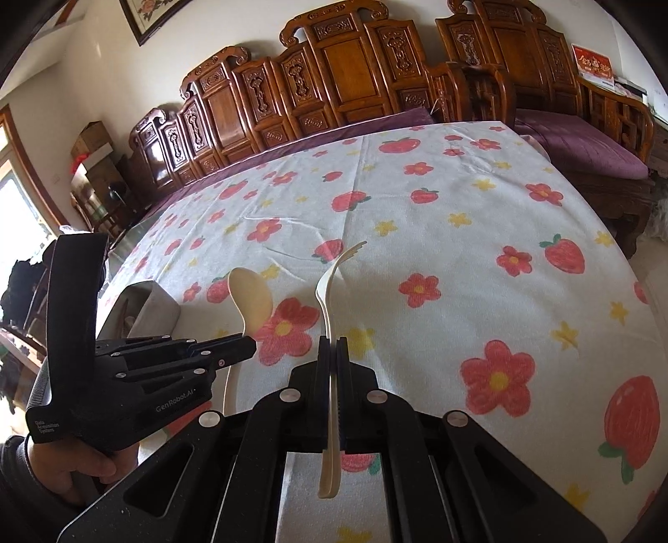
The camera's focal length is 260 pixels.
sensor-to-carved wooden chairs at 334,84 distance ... 92 centimetres
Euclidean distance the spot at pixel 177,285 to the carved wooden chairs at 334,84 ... 110 centimetres
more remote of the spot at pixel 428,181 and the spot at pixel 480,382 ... the spot at pixel 428,181
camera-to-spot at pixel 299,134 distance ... 111 centimetres
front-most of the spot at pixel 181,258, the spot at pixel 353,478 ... the spot at pixel 353,478
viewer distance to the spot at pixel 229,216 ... 44 centimetres
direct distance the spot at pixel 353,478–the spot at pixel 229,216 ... 45 centimetres
